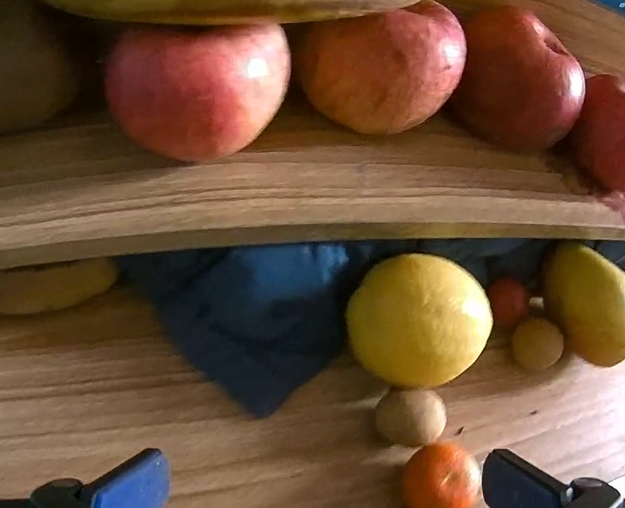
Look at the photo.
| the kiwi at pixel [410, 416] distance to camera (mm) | 184 |
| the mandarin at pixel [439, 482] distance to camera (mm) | 168 |
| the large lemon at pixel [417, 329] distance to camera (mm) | 183 |
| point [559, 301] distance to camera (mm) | 229 |
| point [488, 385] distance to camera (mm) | 223 |
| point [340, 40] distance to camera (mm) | 167 |
